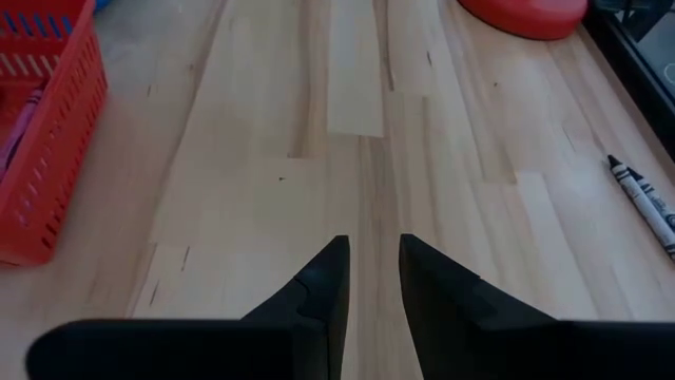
Input: i need the depth for point (514,200)
[A] 23.5 cm
[B] 41.7 cm
Output: A
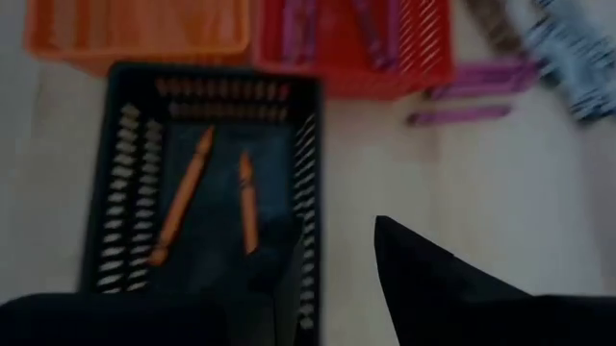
Input: i need the depth for point (57,82)
[A] 81.6 cm
[B] 41.1 cm
[C] 20.7 cm
Output: C
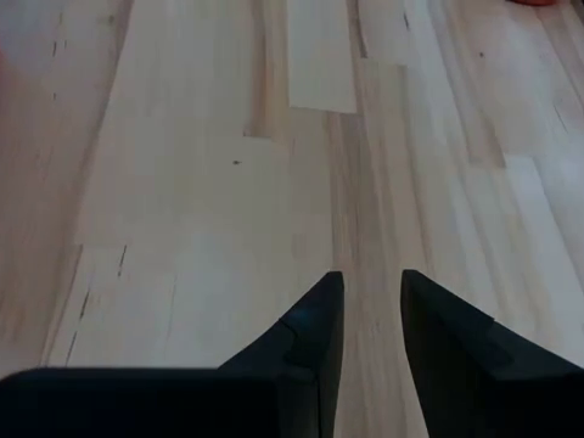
Input: i need the depth for point (431,185)
[A] 21.8 cm
[B] 14.0 cm
Output: A
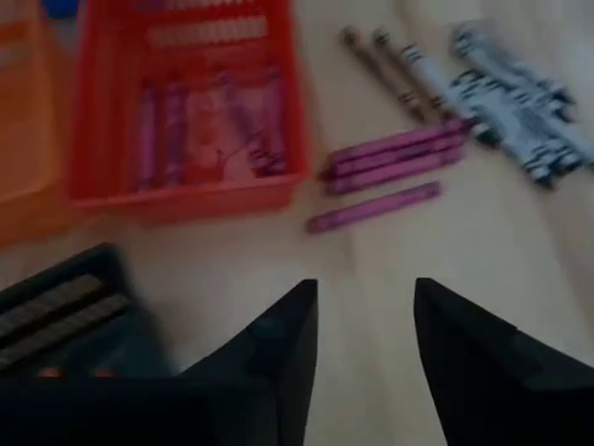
Input: i need the depth for point (188,330)
[A] 44.4 cm
[B] 21.2 cm
[C] 93.0 cm
[D] 194.8 cm
Output: B
